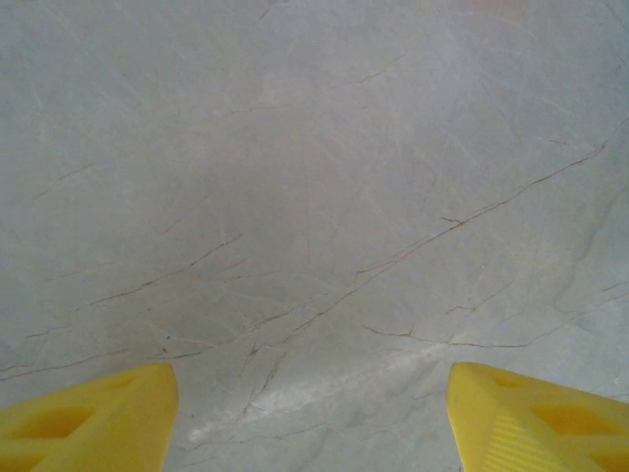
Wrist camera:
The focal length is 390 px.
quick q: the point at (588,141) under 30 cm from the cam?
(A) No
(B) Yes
(B) Yes

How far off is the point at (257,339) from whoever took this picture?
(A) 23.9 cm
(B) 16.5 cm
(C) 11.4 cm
(C) 11.4 cm

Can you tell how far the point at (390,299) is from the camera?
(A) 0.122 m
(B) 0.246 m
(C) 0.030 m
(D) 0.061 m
(A) 0.122 m

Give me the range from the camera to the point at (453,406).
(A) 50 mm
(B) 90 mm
(B) 90 mm

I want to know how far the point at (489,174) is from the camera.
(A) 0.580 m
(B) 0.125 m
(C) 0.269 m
(B) 0.125 m

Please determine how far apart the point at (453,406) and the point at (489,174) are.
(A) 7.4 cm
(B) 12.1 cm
(A) 7.4 cm

